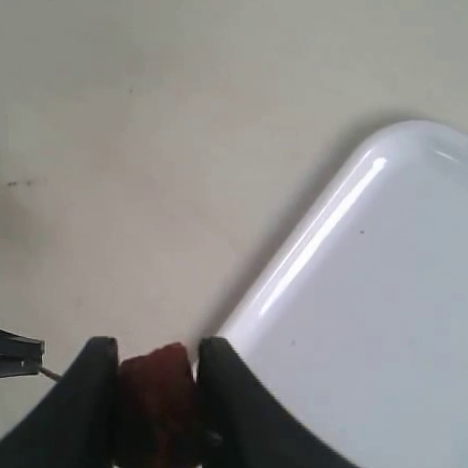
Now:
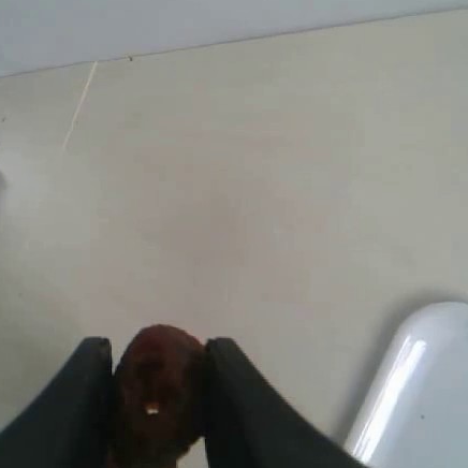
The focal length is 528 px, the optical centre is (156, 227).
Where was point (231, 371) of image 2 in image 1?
on the gripper
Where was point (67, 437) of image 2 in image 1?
on the gripper
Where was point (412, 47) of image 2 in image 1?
out of view
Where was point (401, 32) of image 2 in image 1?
out of view
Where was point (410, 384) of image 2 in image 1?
[357, 203]
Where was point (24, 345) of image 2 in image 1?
out of view
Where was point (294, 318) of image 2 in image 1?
[239, 133]
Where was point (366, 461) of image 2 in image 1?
[298, 273]
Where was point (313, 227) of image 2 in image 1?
[276, 32]
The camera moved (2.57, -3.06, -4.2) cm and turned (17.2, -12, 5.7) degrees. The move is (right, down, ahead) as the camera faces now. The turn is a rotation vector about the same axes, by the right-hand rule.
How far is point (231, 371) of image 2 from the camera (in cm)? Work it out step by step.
Same point in image 1: it moves with the camera, so can't triangulate
Depth ≈ 9.8 cm
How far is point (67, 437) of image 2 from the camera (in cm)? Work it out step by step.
Same point in image 1: it moves with the camera, so can't triangulate
Depth ≈ 7.7 cm
